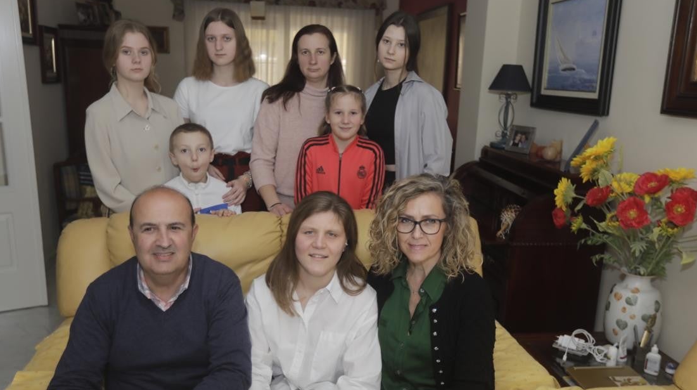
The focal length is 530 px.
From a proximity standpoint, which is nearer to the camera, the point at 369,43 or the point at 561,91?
the point at 561,91

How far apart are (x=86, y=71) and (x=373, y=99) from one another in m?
3.16

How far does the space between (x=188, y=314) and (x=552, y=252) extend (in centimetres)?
172

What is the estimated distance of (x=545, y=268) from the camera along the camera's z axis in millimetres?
2481

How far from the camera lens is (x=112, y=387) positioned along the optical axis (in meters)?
1.49

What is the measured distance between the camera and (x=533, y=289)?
8.19 ft

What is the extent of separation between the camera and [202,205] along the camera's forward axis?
2159 millimetres

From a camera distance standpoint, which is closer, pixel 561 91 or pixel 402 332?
pixel 402 332

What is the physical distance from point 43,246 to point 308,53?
8.88 ft

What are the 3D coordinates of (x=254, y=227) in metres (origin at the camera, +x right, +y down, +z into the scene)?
(-0.33, 0.12, 1.88)

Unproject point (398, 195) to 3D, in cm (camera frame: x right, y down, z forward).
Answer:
(14, 0, 151)

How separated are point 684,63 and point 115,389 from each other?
2283 millimetres

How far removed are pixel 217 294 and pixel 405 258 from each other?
557mm

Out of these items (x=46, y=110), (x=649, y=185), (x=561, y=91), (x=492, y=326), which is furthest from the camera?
(x=46, y=110)

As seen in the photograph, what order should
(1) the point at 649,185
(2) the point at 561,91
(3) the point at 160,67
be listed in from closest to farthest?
(1) the point at 649,185
(2) the point at 561,91
(3) the point at 160,67

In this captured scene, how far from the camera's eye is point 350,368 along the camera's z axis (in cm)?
146

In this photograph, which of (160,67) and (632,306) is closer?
(632,306)

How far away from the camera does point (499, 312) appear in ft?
8.47

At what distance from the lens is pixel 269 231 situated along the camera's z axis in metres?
1.89

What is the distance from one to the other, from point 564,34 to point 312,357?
91.4 inches

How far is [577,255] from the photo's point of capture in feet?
8.20

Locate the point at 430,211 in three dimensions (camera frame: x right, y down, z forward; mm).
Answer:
(230, 46, 1478)

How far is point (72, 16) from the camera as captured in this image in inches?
184
